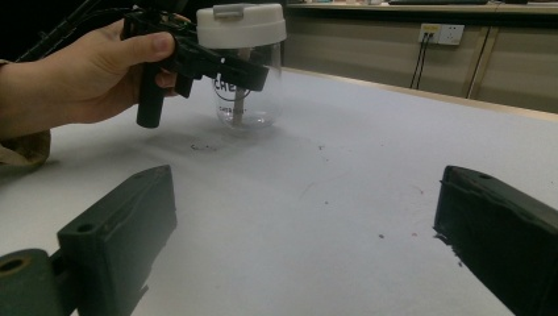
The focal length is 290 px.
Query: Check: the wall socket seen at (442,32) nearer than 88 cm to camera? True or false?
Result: false
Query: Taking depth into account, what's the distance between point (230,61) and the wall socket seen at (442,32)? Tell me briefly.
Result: The Euclidean distance from point (230,61) to the wall socket seen at (442,32) measures 136.8 cm.
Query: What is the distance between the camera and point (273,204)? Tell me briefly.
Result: From where the picture was taken, point (273,204) is about 21.3 cm away.
